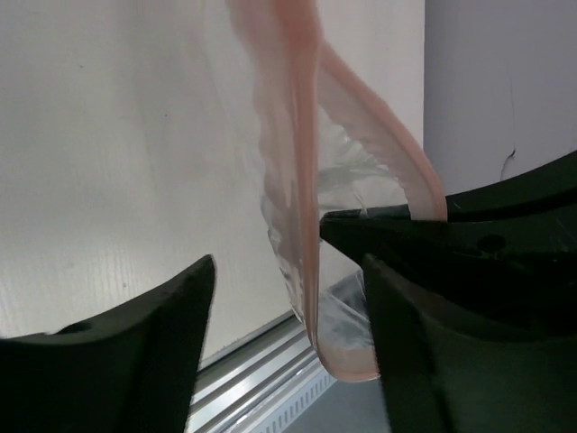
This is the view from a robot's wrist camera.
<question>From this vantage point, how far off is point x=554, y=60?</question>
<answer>63.2 cm</answer>
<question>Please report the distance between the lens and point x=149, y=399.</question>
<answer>8.1 cm</answer>
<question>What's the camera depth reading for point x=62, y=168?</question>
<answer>24.1 cm</answer>
